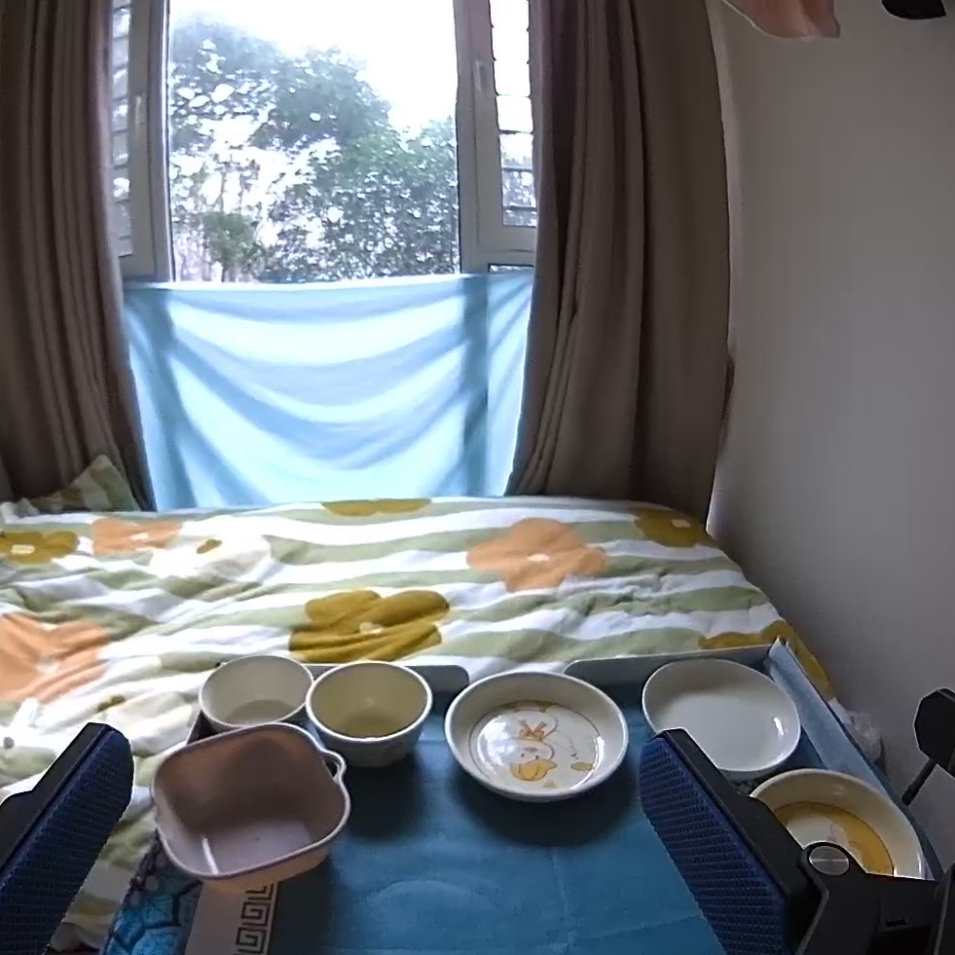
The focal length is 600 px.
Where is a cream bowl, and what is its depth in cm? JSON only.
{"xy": [370, 711], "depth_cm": 58.4}
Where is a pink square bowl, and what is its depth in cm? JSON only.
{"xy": [248, 817], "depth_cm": 49.3}
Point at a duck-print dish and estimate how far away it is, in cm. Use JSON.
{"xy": [535, 748], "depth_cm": 55.3}
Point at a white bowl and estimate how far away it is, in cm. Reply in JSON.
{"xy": [253, 695], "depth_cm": 61.3}
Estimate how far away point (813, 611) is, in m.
1.00
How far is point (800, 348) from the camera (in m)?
0.98
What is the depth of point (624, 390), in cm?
145.6
